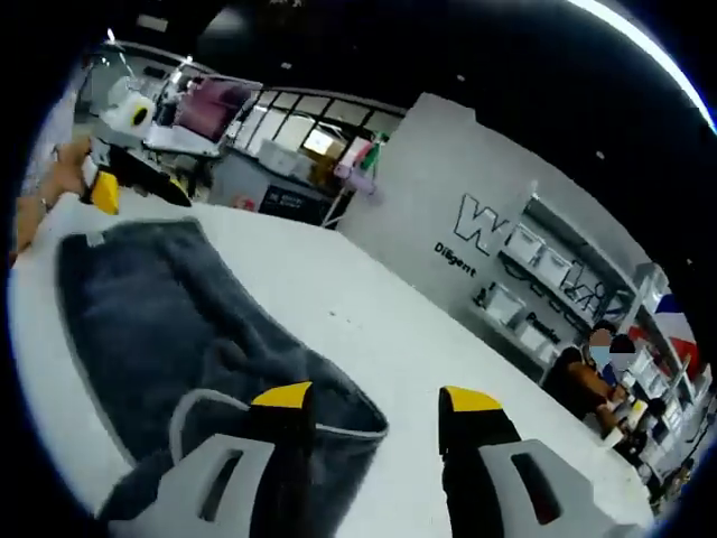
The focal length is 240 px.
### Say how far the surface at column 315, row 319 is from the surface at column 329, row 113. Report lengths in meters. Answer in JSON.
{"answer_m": 4.655}

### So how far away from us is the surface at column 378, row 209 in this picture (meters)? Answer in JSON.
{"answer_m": 2.694}

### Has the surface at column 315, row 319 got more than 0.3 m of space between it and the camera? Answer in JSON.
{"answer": true}

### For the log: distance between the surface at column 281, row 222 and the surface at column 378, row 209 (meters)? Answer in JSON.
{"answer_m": 2.072}

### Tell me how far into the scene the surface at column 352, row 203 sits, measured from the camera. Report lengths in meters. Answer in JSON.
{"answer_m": 2.769}

